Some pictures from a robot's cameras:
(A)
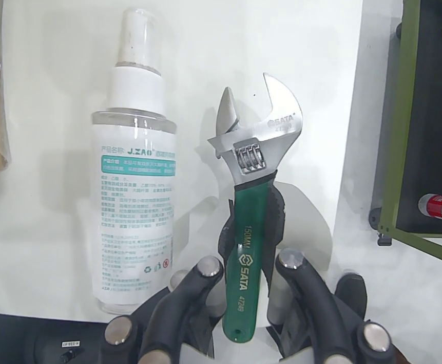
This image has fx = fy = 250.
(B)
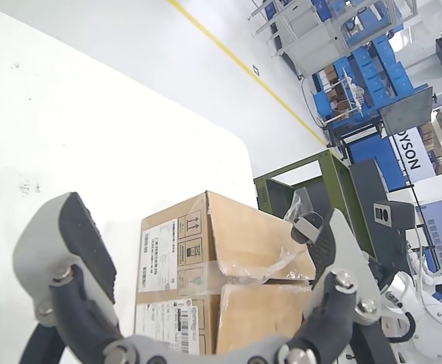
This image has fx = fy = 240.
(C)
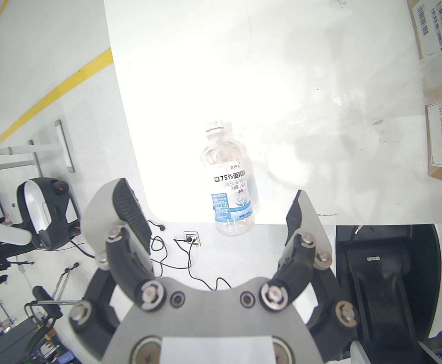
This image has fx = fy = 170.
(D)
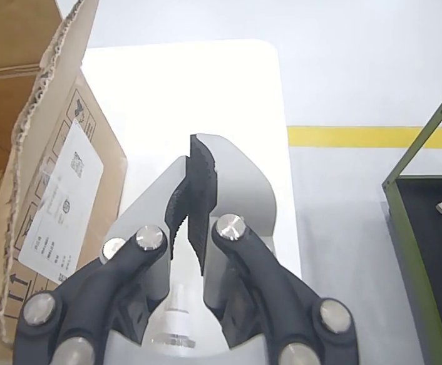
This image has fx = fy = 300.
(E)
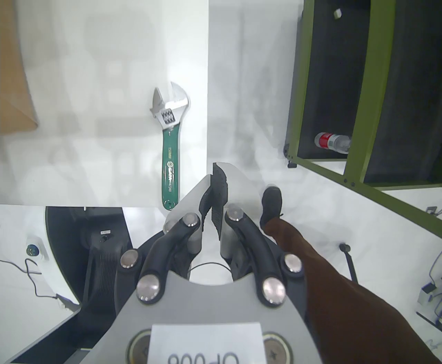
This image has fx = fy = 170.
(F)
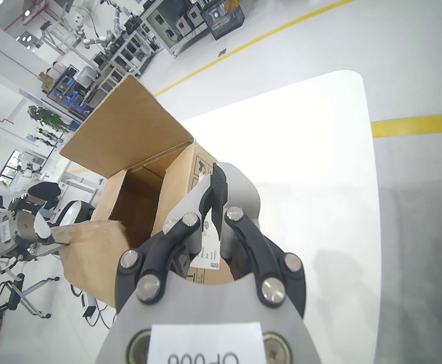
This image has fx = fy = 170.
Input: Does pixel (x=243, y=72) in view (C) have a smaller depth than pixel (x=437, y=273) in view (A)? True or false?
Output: True.
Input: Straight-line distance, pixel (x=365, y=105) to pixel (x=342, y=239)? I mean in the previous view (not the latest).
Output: About 1.03m.
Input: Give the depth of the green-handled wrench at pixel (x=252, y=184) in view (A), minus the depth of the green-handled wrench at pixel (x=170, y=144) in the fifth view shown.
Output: -0.08m.
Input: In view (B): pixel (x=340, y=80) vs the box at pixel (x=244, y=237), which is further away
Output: Pixel (x=340, y=80).
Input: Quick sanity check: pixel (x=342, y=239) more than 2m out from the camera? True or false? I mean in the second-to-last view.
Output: False.
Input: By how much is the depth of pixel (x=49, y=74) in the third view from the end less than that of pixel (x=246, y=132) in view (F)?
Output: 0.32m.
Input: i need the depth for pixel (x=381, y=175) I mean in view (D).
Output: About 1.10m.
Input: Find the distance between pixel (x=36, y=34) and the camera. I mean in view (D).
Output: About 0.25m.
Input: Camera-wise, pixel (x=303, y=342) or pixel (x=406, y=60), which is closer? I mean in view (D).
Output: Pixel (x=303, y=342).
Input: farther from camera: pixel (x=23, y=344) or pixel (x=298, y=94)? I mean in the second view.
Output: Pixel (x=298, y=94).
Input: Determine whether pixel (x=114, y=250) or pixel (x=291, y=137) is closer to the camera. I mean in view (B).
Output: Pixel (x=114, y=250).
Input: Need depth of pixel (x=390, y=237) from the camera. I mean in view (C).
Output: About 0.55m.
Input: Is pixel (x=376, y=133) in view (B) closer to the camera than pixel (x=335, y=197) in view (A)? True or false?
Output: False.
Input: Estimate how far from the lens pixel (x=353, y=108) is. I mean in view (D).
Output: About 1.28m.
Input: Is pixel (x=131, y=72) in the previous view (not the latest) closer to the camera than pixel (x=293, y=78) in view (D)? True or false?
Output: True.
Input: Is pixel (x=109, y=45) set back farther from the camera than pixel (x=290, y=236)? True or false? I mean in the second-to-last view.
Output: False.
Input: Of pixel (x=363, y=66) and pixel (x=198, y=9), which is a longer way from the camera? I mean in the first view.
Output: Pixel (x=363, y=66).
